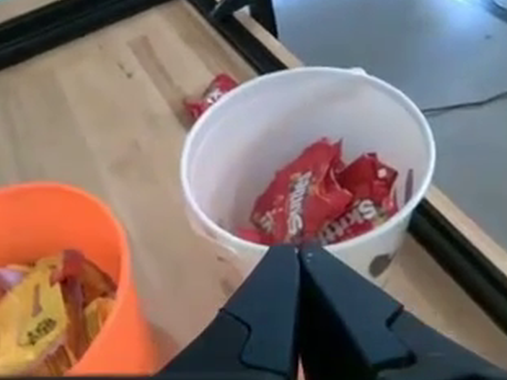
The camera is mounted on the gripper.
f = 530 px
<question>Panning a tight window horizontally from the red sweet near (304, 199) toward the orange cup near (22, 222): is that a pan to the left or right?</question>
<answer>left</answer>
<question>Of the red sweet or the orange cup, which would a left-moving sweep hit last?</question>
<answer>the orange cup</answer>
